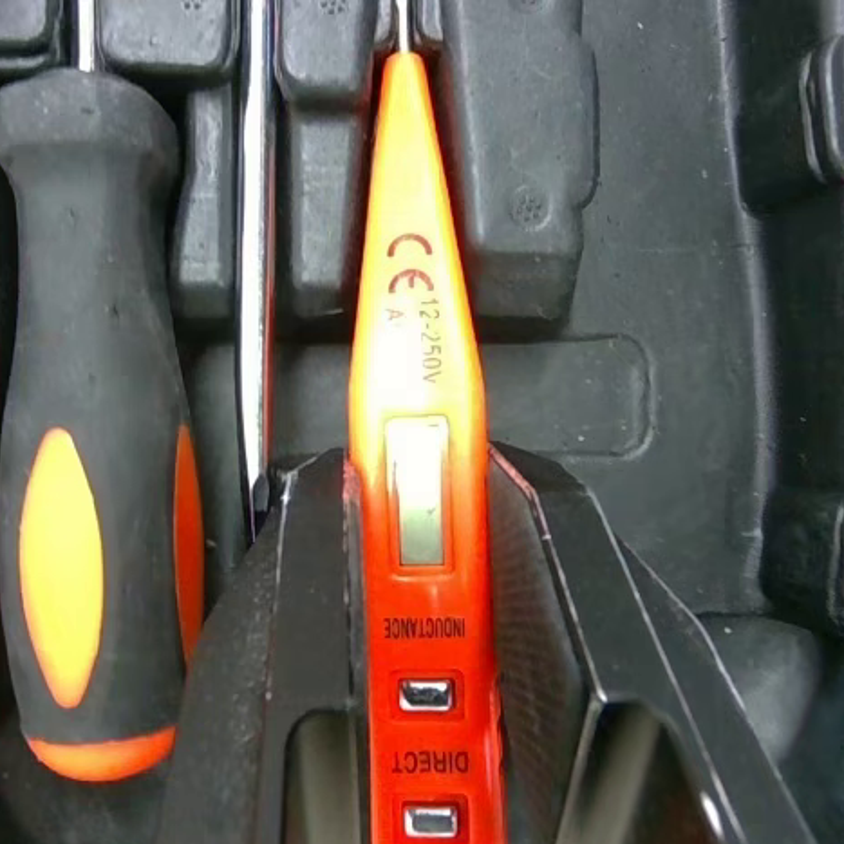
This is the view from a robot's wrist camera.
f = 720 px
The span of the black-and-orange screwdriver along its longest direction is 8.1 cm.
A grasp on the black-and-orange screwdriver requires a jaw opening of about 2.1 cm.
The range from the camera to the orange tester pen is 9.3 cm.
